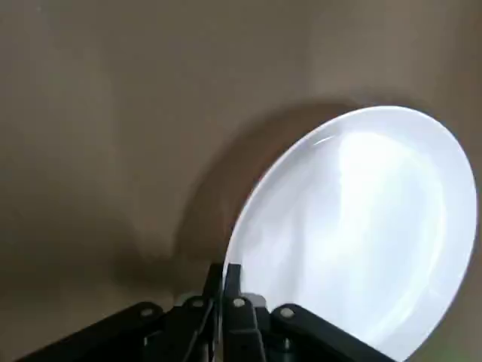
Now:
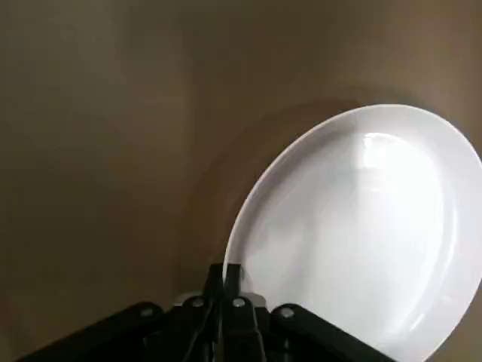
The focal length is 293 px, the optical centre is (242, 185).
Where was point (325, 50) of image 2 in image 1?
[327, 46]
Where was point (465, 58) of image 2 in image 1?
[449, 65]
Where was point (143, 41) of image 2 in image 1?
[141, 19]
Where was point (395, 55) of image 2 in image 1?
[390, 56]
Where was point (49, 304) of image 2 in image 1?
[24, 307]
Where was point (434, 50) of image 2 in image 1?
[424, 55]
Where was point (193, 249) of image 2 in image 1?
[185, 245]
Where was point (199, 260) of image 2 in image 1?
[190, 257]
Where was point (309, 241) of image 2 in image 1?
[301, 238]
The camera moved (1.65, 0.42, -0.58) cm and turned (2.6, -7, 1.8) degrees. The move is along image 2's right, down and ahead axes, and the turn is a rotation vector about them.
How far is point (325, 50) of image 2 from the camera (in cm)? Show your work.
Match in image 1: (327, 46)
Lens distortion: small
With the camera's turn undone = (327, 46) rotated by (-2.6, 7, -1.8) degrees = (361, 53)
Disparity in x = 361 − 325 = 36 px
Pixels from centre = 361 − 242 = 119 px
Depth = (focal length × move right − pixels from centre × move ahead) / disparity = (293 × 1.65 − 119 × (-0.58)) / 36 = (483.45 − (-69.02)) / 36 = 552.47 / 36 = 15.3 cm
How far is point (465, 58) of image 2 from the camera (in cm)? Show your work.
Match in image 1: (449, 65)
Lens distortion: small
With the camera's turn undone = (449, 65) rotated by (-2.6, 7, -1.8) degrees = (499, 62)
Disparity in x = 499 − 465 = 34 px
Pixels from centre = 499 − 242 = 257 px
Depth = (focal length × move right − pixels from centre × move ahead) / disparity = (293 × 1.65 − 257 × (-0.58)) / 34 = (483.45 − (-149.06)) / 34 = 632.51 / 34 = 18.6 cm
